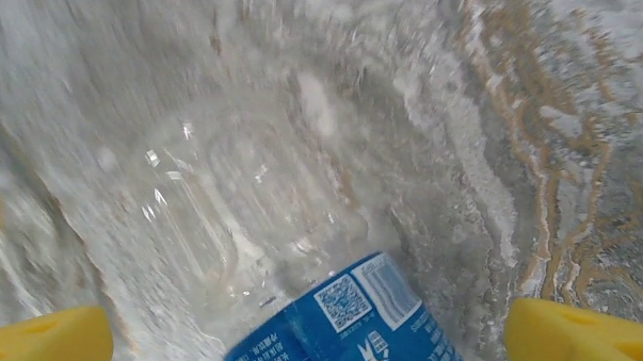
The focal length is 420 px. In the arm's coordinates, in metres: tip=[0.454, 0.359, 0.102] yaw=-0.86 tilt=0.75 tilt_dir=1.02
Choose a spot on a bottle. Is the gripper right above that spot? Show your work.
Bottle: pixel (321, 326)
Going straight down, the gripper lands at: (333, 312)
Offset right in the image ≈ -0.004 m
Offset up in the image ≈ -0.003 m
Image right, in the arm's axes = (cos(yaw), sin(yaw)) = (cos(-0.86), sin(-0.86)) = (0.652, -0.758)
Image up, in the arm's axes = (-sin(yaw), cos(yaw)) = (0.758, 0.652)
Move = offset right × image right + offset up × image up = -0.004 × (0.652, -0.758) + (-0.003) × (0.758, 0.652) = (-0.005, 0.001) m
Goal = tip + move = (0.454, 0.359) + (-0.005, 0.001) = (0.449, 0.360) m
Distance to move = √((-0.005)² + 0.001²) = 0.005 m
Lined up (within 0.02 m)? 0.005 < 0.02, so yes
